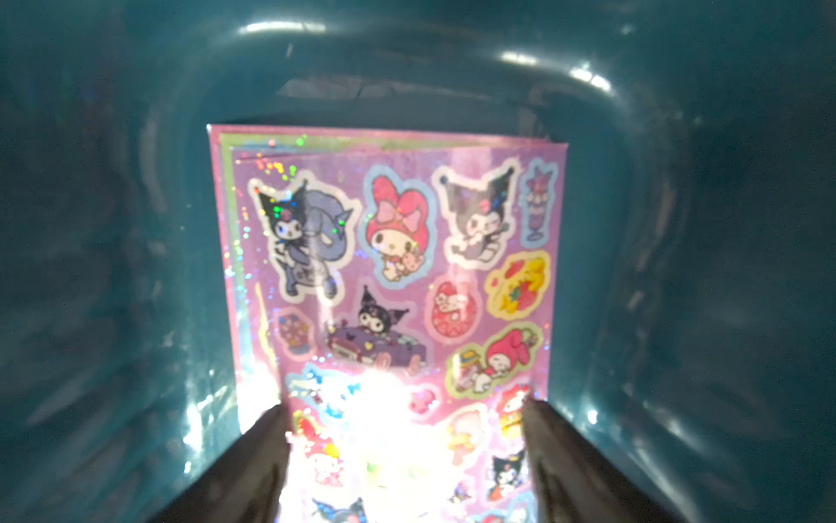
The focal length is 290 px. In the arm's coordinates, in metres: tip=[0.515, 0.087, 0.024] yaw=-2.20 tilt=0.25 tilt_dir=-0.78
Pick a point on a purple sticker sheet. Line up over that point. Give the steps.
Purple sticker sheet: pixel (390, 258)
Spot straight below the gripper: (409, 418)
Error right in the picture ≈ -0.005 m
Error up in the picture ≈ 0.052 m
Picture right, in the arm's axes = (cos(yaw), sin(yaw)) = (cos(-2.20), sin(-2.20)) = (-0.589, -0.808)
Picture up, in the arm's axes = (-sin(yaw), cos(yaw)) = (0.808, -0.589)
Move = error right * picture right + error up * picture up = -0.005 * (-0.589, -0.808) + 0.052 * (0.808, -0.589) = (0.045, -0.027) m
New position = tip + move = (0.515, 0.087) + (0.045, -0.027) = (0.560, 0.060) m
Distance to move = sqrt(0.045^2 + (-0.027)^2) = 0.052 m
Lined up before moving (within 0.02 m)? 0.052 >= 0.02, so no
